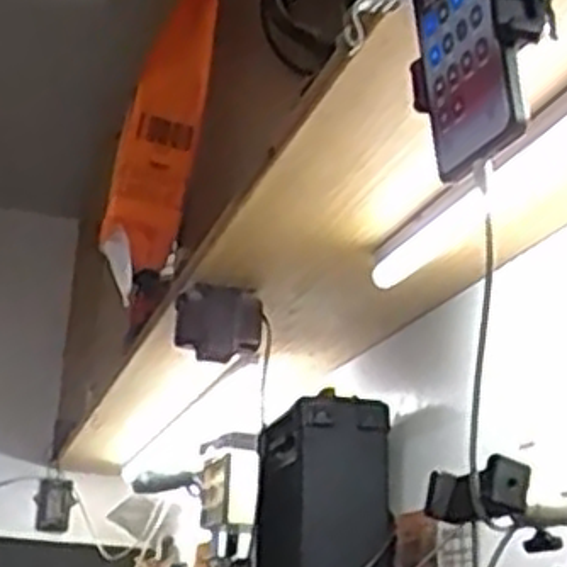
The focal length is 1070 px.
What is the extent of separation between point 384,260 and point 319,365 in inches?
17.94

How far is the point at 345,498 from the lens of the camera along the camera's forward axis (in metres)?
1.30

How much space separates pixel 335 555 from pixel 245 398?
511 mm

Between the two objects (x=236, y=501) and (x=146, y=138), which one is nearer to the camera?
(x=146, y=138)

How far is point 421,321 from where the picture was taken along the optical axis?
1.42m

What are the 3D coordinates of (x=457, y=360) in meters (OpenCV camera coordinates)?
(0.209, 0.093, 1.292)

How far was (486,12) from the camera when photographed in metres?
0.56

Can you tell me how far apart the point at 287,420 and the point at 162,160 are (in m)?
0.36

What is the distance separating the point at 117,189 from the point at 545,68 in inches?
24.77

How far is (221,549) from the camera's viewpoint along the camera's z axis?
2.05 metres

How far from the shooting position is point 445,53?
0.59m

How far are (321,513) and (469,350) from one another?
0.865 ft

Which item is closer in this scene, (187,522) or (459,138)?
(459,138)

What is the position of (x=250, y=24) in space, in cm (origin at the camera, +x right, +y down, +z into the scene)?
(-4.6, -35.3, 148.3)

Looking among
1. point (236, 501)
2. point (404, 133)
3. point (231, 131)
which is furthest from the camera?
point (236, 501)

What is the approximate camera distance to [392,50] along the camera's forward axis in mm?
784

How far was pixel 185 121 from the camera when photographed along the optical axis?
132.1 centimetres

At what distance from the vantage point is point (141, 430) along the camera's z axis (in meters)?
1.98

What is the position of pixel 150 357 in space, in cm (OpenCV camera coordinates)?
(-21.1, 11.7, 169.0)

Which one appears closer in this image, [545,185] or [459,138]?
[459,138]

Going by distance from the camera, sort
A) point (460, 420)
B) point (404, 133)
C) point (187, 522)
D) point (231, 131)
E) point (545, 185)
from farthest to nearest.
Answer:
point (187, 522) > point (231, 131) > point (460, 420) > point (545, 185) > point (404, 133)

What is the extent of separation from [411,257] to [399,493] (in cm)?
35.0

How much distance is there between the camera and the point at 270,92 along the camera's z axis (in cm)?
143.9
